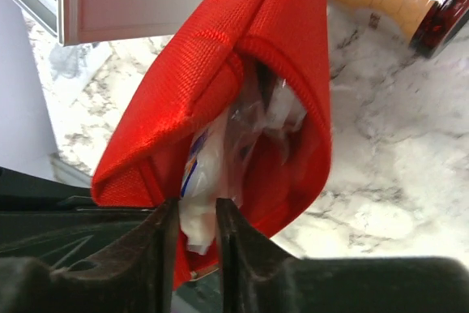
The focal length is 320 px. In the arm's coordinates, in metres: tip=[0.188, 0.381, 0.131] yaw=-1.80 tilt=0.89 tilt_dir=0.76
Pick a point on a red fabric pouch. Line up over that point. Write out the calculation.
Red fabric pouch: pixel (264, 15)
Spot straight below the gripper: (196, 203)
Gap right in the picture ≈ 0.032 m
Gap up in the picture ≈ 0.080 m
Picture right, in the arm's axes = (cos(yaw), sin(yaw)) = (cos(-1.80), sin(-1.80)) = (-0.227, -0.974)
Picture up, in the arm's axes = (-sin(yaw), cos(yaw)) = (0.974, -0.227)
Move = gap right × picture right + gap up × picture up = 0.032 × (-0.227, -0.974) + 0.080 × (0.974, -0.227) = (0.071, -0.049) m
Goal = tip + move = (0.188, 0.381) + (0.071, -0.049) = (0.259, 0.332) m
Distance to move = √(0.071² + (-0.049)²) = 0.086 m
Already lined up (within 0.02 m)? 0.086 ≥ 0.02, so no
